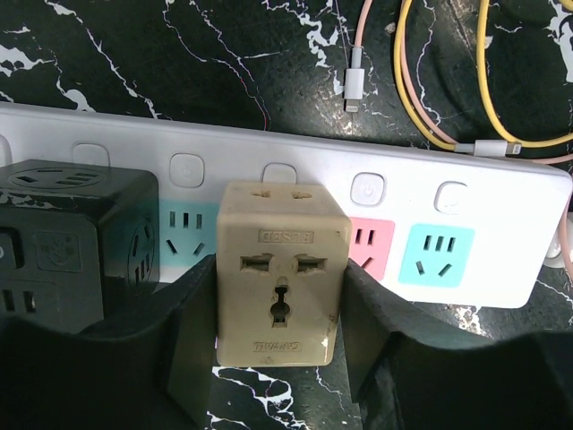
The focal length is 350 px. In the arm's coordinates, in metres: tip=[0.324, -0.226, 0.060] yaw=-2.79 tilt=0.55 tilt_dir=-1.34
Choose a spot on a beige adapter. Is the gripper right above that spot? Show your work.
Beige adapter: at (283, 235)
Going straight down, the gripper lands at: (283, 263)
Offset right in the image ~ -0.003 m
Offset up in the image ~ 0.022 m
Image right, in the arm's axes = (cos(yaw), sin(yaw)) = (cos(-2.79), sin(-2.79)) = (-0.939, -0.344)
Image up, in the arm's axes = (-sin(yaw), cos(yaw)) = (0.344, -0.939)
Move = offset right * image right + offset up * image up = -0.003 * (-0.939, -0.344) + 0.022 * (0.344, -0.939) = (0.010, -0.020) m
Target = tip + move = (0.324, -0.226) + (0.010, -0.020) = (0.334, -0.246) m
Distance to move = sqrt(0.010**2 + (-0.020)**2) = 0.022 m
Lined up (within 0.02 m)? 0.022 >= 0.02, so no
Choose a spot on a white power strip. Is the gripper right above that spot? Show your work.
White power strip: at (457, 228)
Going straight down, the gripper lands at: (283, 263)
Offset right in the image ~ 0.088 m
Offset up in the image ~ 0.006 m
Image right, in the arm's axes = (cos(yaw), sin(yaw)) = (cos(-2.79), sin(-2.79)) = (-0.939, -0.344)
Image up, in the arm's axes = (-sin(yaw), cos(yaw)) = (0.344, -0.939)
Move = offset right * image right + offset up * image up = 0.088 * (-0.939, -0.344) + 0.006 * (0.344, -0.939) = (-0.081, -0.036) m
Target = tip + move = (0.324, -0.226) + (-0.081, -0.036) = (0.243, -0.262) m
Distance to move = sqrt((-0.081)**2 + (-0.036)**2) = 0.089 m
Lined up (within 0.02 m)? 0.089 >= 0.02, so no
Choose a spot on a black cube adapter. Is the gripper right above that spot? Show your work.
Black cube adapter: at (81, 224)
Going straight down, the gripper lands at: (283, 263)
Offset right in the image ~ -0.062 m
Offset up in the image ~ 0.031 m
Image right, in the arm's axes = (cos(yaw), sin(yaw)) = (cos(-2.79), sin(-2.79)) = (-0.939, -0.344)
Image up, in the arm's axes = (-sin(yaw), cos(yaw)) = (0.344, -0.939)
Move = offset right * image right + offset up * image up = -0.062 * (-0.939, -0.344) + 0.031 * (0.344, -0.939) = (0.069, -0.008) m
Target = tip + move = (0.324, -0.226) + (0.069, -0.008) = (0.393, -0.234) m
Distance to move = sqrt(0.069**2 + (-0.008)**2) = 0.069 m
Lined up (within 0.02 m)? 0.069 >= 0.02, so no
